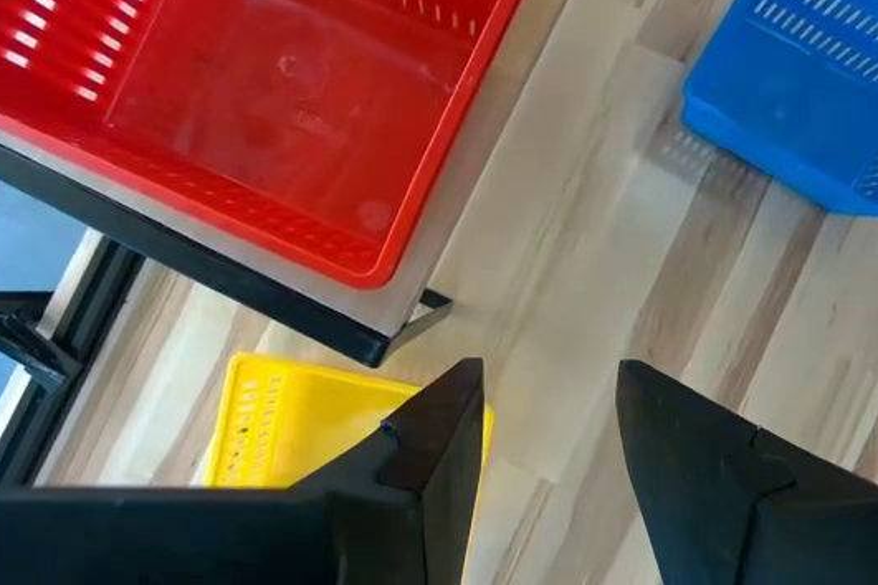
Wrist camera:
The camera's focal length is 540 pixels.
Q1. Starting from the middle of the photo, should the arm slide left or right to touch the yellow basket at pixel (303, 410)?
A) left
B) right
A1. A

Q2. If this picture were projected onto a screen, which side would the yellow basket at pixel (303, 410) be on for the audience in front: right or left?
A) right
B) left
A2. B

